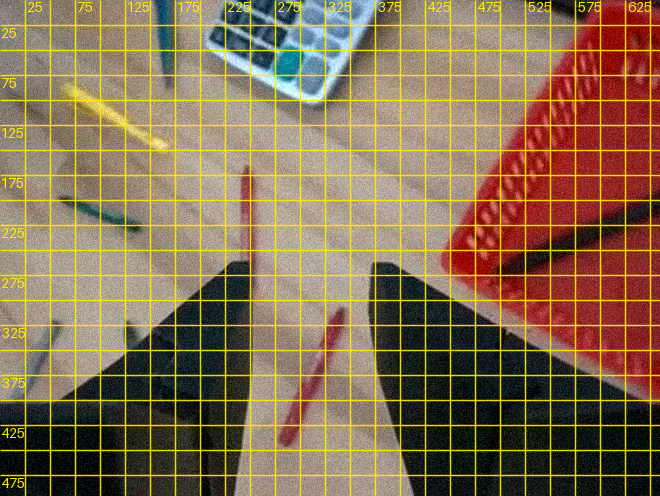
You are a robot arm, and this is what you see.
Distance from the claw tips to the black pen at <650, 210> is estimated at 24.9 centimetres.
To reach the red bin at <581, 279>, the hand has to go right.
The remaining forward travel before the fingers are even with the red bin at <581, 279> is 15.8 centimetres.
